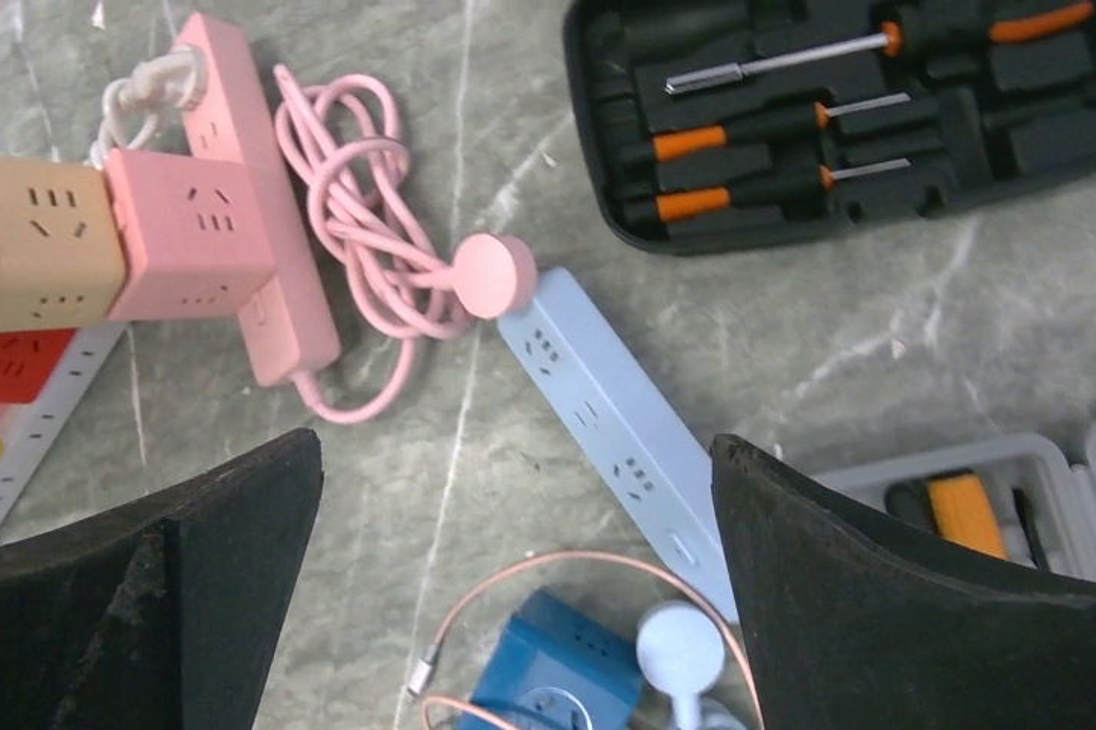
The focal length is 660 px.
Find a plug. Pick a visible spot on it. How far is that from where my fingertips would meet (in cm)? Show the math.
Where the fingertips would meet: pixel (513, 445), depth: about 14.9 cm
Plug: pixel (681, 642), depth: about 27.7 cm
Ahead = object depth - fingertip depth = 27.7 - 14.9 = 12.8 cm
Right of the fingertips: about 6.6 cm
Down from the fingertips: about 10.0 cm
Total distance = sqrt(ahead^2 + right^2 + down^2) = sqrt(12.8^2 + 6.6^2 + 10.0^2) = 17.5 cm
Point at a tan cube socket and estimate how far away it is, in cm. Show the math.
Position in the image: (22, 250)
Edges: (23, 158), (23, 330)
Span in the image = 330 - 158 = 172 px
Real span: about 7.1 cm
Distance = focal length * real span / span in the image = 660 * 7.1 / 172 = 27.2 cm
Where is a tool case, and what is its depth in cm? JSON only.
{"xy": [1022, 114], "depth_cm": 29.0}
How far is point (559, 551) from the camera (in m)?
0.325
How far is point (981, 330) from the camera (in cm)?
30.2
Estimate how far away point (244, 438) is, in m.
0.361
